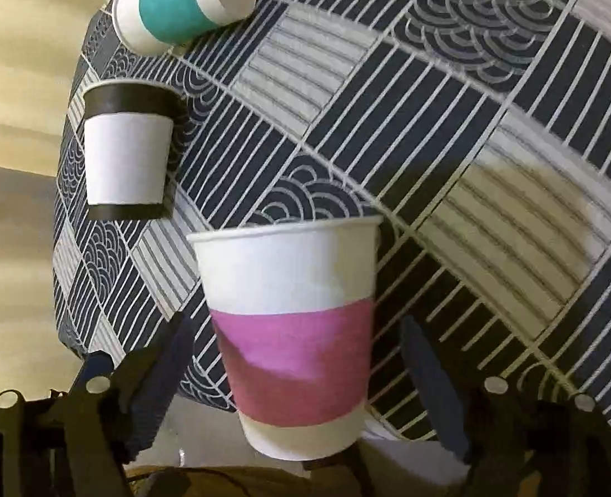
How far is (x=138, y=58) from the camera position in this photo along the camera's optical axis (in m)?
0.273

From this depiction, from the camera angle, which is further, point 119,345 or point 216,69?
point 119,345

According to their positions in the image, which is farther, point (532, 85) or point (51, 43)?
point (51, 43)

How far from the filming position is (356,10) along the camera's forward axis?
0.529 feet

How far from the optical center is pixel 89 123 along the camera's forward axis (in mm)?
182

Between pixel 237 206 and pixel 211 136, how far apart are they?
0.056 meters

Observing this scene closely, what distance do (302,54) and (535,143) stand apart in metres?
0.137

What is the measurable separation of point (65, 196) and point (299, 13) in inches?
13.58

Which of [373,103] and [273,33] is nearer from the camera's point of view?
[373,103]

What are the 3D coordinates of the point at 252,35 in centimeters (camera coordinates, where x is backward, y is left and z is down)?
(-19.9, 3.6, -14.5)

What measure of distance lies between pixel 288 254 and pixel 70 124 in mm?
434

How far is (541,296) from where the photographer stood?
115 mm

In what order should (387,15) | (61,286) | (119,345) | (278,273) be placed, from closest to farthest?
1. (278,273)
2. (387,15)
3. (119,345)
4. (61,286)

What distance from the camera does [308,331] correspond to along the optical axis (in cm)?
10.8

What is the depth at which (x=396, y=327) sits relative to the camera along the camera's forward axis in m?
0.149

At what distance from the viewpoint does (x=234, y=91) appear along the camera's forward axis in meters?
0.204

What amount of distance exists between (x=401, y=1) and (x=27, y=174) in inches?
32.30

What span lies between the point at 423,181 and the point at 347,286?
0.068 metres

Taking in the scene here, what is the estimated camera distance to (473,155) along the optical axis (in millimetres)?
133

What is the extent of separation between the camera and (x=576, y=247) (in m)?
0.108

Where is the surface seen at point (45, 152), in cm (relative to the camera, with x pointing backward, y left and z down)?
(-67.6, 67.8, -24.3)

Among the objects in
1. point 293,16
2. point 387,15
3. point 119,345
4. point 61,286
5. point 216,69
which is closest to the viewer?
point 387,15

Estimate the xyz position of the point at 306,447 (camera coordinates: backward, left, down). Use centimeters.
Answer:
(-11.6, -0.1, 7.7)
